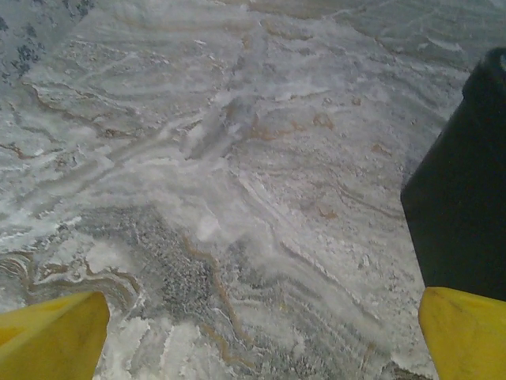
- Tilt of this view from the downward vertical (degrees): 35
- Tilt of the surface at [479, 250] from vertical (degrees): 0
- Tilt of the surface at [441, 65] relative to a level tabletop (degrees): 0
